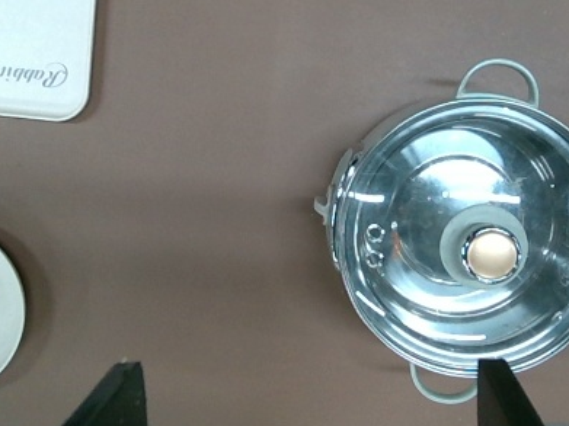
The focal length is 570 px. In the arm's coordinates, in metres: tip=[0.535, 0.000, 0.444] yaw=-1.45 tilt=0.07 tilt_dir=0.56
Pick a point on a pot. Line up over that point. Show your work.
Pot: at (478, 252)
Spot straight below the gripper: (344, 215)
Gap right in the image ~ 0.101 m
Gap up in the image ~ -0.019 m
Image right, in the arm's axes = (cos(yaw), sin(yaw)) = (cos(-1.45), sin(-1.45)) = (0.121, -0.993)
Image up, in the arm's axes = (-sin(yaw), cos(yaw)) = (0.993, 0.121)
Move = gap right * image right + gap up * image up = 0.101 * (0.121, -0.993) + (-0.019) * (0.993, 0.121) = (-0.007, -0.103) m
Goal = tip + move = (0.535, 0.000) + (-0.007, -0.103) = (0.528, -0.103) m
Distance to move = sqrt((-0.007)**2 + (-0.103)**2) = 0.103 m
Lined up to begin with (within 0.02 m)? 0.103 >= 0.02, so no
